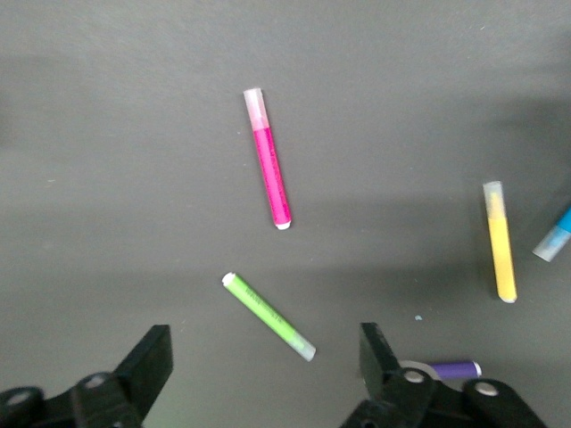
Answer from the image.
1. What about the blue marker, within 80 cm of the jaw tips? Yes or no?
yes
